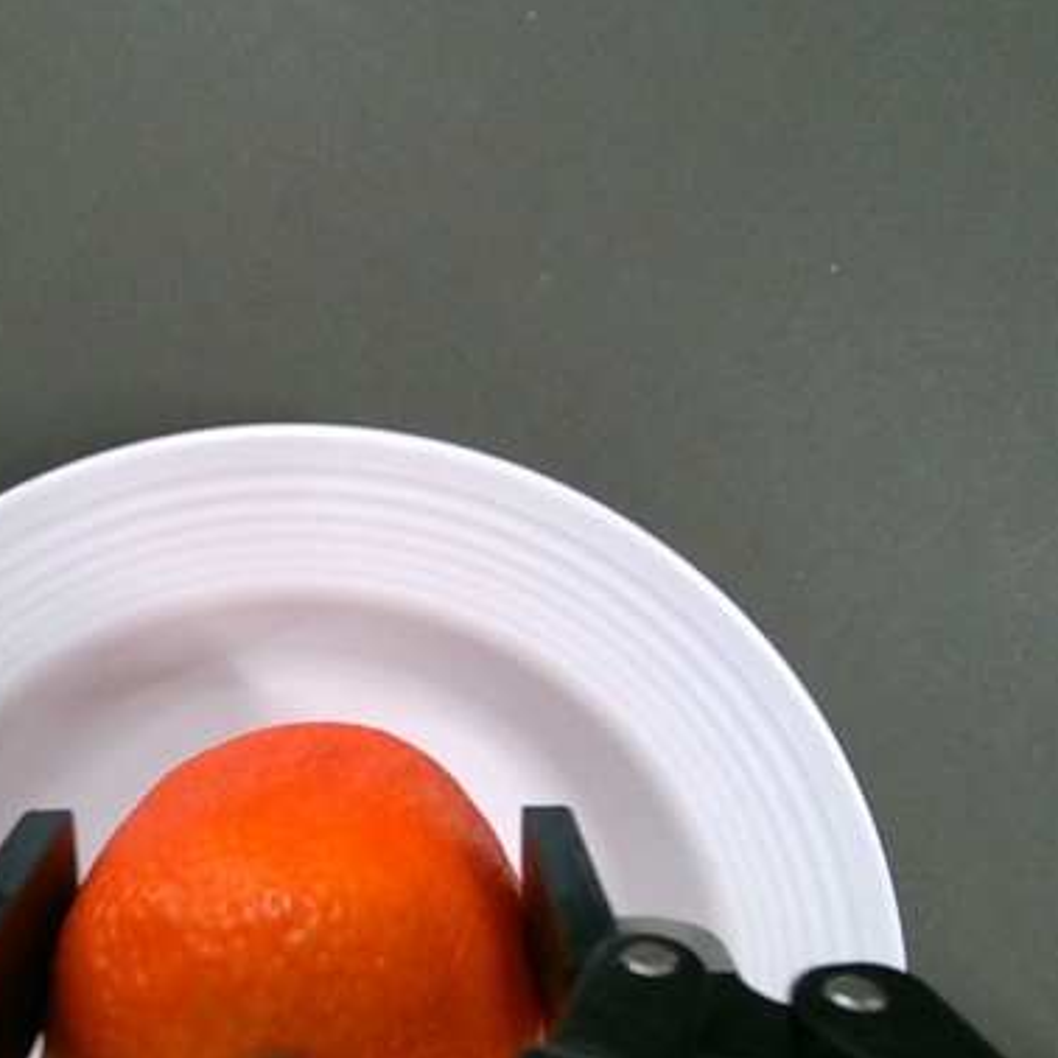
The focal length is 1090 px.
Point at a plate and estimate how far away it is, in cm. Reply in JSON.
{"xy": [172, 594], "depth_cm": 19.2}
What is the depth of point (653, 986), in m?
0.108
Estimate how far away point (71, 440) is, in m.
0.218
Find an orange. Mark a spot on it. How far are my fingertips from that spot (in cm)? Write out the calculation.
Where the fingertips would meet: at (301, 903), depth: about 16.4 cm
Orange: at (289, 950), depth: about 12.2 cm
Ahead = object depth - fingertip depth = 12.2 - 16.4 = -4.2 cm
Right of the fingertips: about 0.1 cm
Down from the fingertips: about -1.1 cm
Distance = sqrt(ahead^2 + right^2 + down^2) = sqrt((-4.2)^2 + 0.1^2 + (-1.1)^2) = 4.3 cm
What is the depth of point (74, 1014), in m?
0.127
